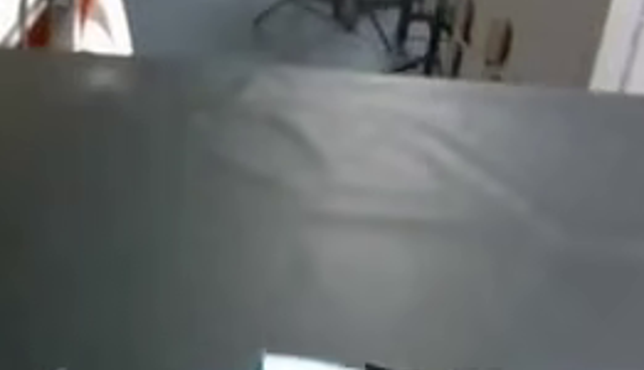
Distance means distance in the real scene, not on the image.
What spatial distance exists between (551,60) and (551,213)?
3.684ft

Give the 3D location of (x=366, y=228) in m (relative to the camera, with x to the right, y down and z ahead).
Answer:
(0.019, 0.020, 0.392)

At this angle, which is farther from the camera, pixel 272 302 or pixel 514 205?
pixel 514 205

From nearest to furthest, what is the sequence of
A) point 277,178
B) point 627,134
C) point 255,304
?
point 255,304 → point 277,178 → point 627,134

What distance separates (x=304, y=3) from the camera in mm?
3733

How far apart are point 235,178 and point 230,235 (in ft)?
0.174

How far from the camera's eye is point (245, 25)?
3346 mm

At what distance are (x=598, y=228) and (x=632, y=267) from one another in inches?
1.32

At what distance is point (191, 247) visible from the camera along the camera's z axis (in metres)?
0.357

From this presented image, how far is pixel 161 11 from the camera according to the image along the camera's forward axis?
11.136 feet

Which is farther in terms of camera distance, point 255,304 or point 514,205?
point 514,205

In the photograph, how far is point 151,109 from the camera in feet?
1.580

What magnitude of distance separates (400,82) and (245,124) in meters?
0.135

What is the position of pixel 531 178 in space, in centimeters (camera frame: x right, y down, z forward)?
(11.0, -0.3, 46.0)

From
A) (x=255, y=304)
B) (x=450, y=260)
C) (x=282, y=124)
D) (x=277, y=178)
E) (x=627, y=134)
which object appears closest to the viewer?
(x=255, y=304)

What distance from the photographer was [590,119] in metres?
0.546

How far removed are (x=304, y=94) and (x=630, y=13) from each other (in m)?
0.932

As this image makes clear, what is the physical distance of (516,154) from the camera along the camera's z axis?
0.487 meters

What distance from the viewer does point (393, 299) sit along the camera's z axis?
0.345 m

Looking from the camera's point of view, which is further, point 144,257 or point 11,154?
point 11,154

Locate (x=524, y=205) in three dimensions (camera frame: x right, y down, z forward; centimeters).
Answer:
(10.0, 1.1, 43.4)

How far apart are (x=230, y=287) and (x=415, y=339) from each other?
0.251 feet

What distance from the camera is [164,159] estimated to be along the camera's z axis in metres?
0.426
